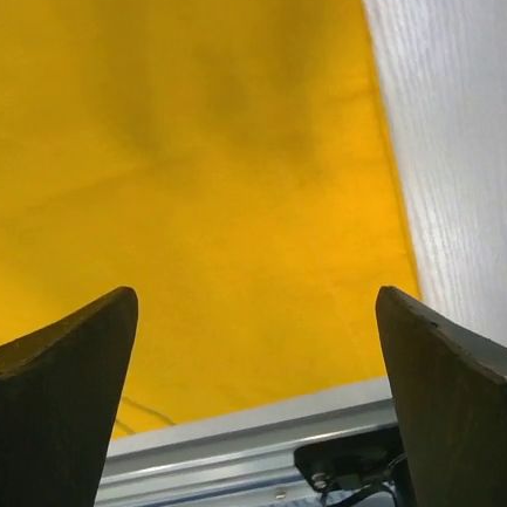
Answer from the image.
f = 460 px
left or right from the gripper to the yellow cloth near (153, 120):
left
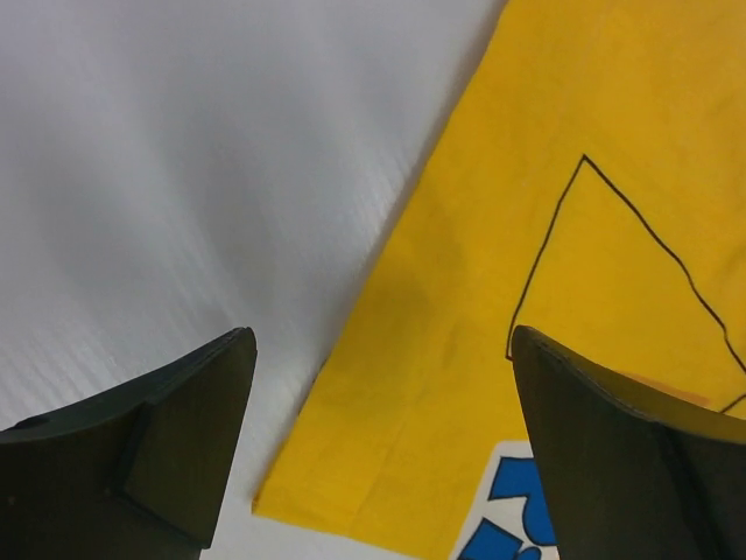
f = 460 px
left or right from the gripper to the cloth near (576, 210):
right
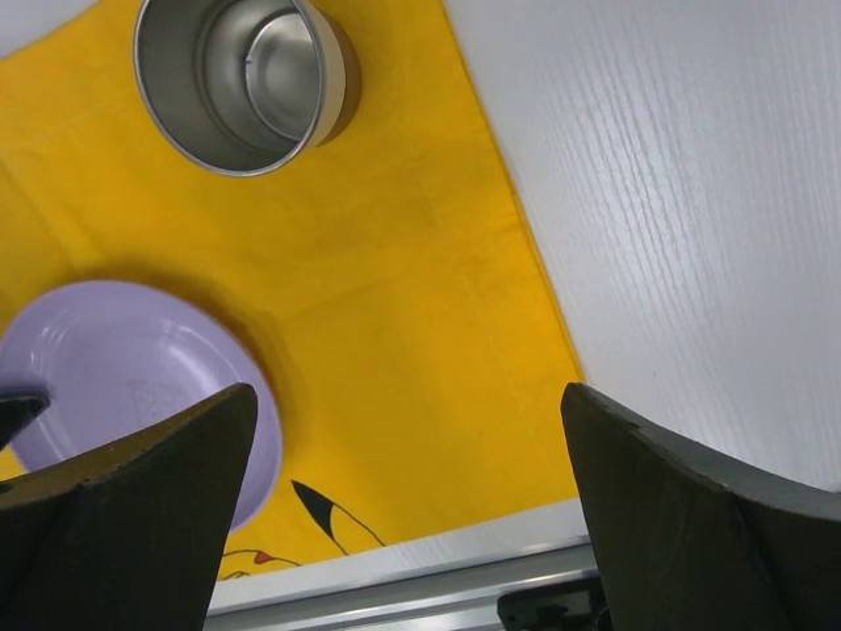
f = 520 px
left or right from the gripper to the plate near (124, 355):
left
